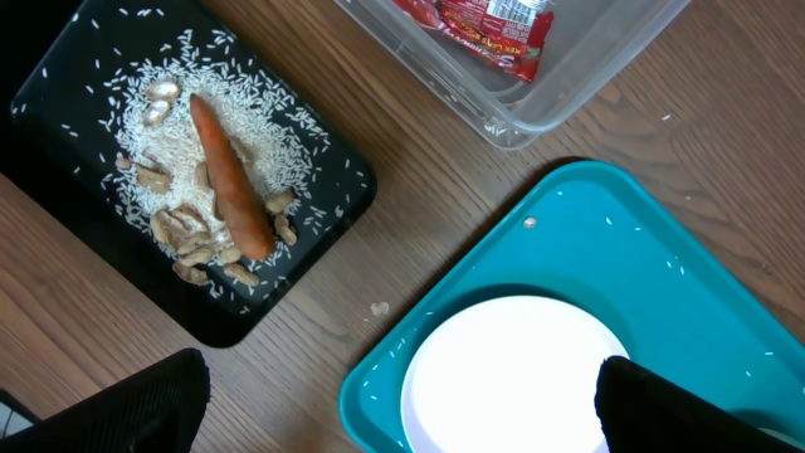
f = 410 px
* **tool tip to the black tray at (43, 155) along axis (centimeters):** 23.8
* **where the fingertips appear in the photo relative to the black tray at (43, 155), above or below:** below
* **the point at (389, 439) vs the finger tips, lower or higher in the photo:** lower
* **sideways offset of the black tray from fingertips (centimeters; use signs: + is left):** +28.3
